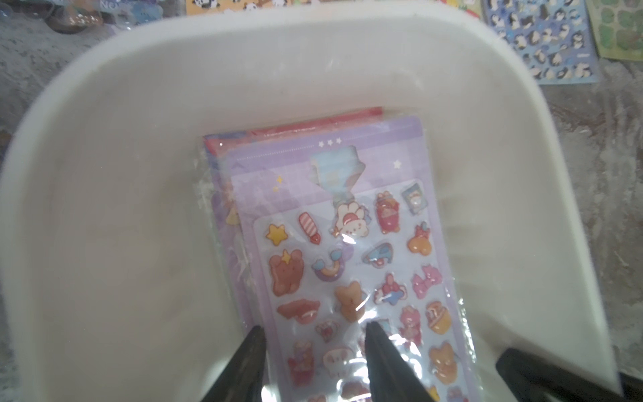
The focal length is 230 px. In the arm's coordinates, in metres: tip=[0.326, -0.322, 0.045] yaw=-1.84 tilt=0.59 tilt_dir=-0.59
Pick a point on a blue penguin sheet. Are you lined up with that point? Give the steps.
Blue penguin sheet: at (543, 28)
Spot straight below the gripper: (316, 331)
Offset right in the picture ~ 0.179 m
Offset up in the picture ~ 0.178 m
Picture right, in the arm's axes = (cos(yaw), sin(yaw)) = (cos(-1.84), sin(-1.84)) = (-0.266, -0.964)
Picture up, in the arm's axes = (-sin(yaw), cos(yaw)) = (0.964, -0.266)
Move = offset right * picture right + offset up * picture up = 0.179 * (-0.266, -0.964) + 0.178 * (0.964, -0.266) = (0.124, -0.220) m
New position = tip + move = (0.326, -0.322) + (0.124, -0.220) = (0.450, -0.542) m
Length of the move = sqrt(0.124**2 + (-0.220)**2) = 0.253 m
Lined up (within 0.02 m)? 0.253 >= 0.02, so no
